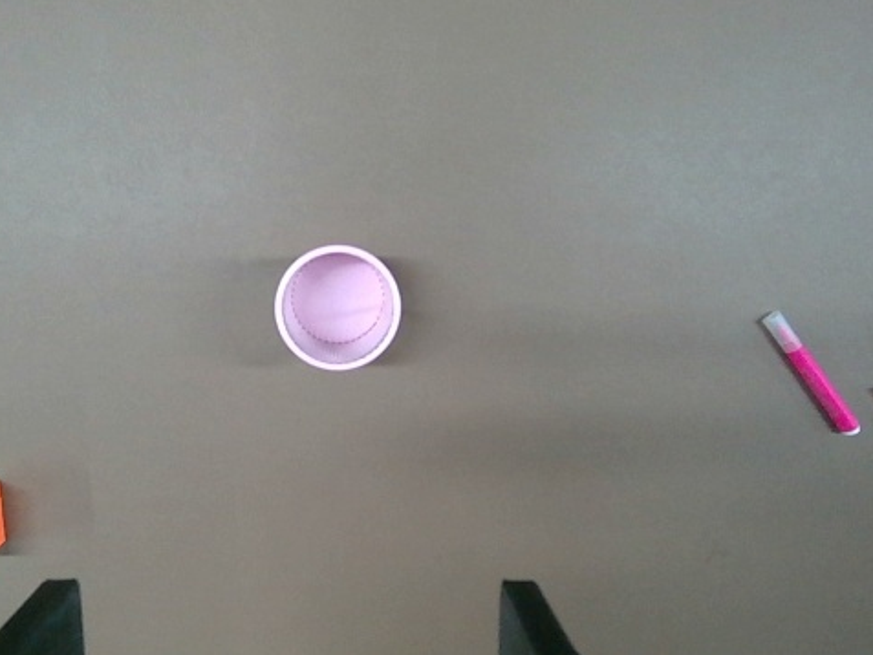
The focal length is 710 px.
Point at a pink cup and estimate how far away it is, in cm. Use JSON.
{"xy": [337, 300], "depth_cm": 60.0}
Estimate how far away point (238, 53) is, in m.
0.573
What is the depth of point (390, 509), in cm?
63.4
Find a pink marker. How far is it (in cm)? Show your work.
Position in the image: (804, 365)
Edge pixels: (768, 313), (854, 435)
Size in the image = sqrt((854 - 768)^2 + (435 - 313)^2) = 149 px
True size: about 13.4 cm
Depth = focal length * true size / size in the image = 710 * 13.4 / 149 = 63.9 cm
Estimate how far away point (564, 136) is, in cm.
58.5
